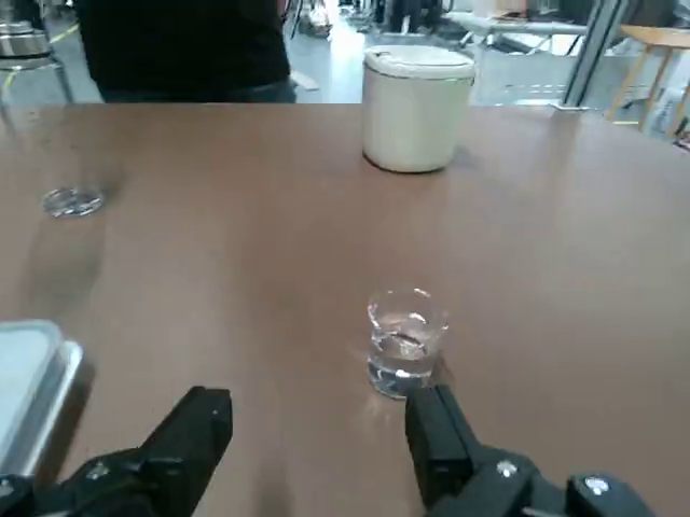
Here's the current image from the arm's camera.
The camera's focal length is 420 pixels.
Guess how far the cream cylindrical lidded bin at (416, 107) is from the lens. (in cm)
49.8

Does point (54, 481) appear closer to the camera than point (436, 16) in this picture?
Yes

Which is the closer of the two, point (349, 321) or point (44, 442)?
point (44, 442)

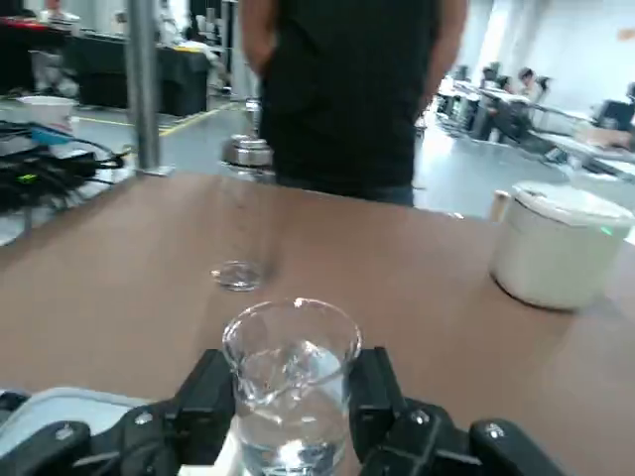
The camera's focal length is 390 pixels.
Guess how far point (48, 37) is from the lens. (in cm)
497.9

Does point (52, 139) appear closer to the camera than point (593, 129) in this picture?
Yes

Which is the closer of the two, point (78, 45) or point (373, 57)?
point (373, 57)

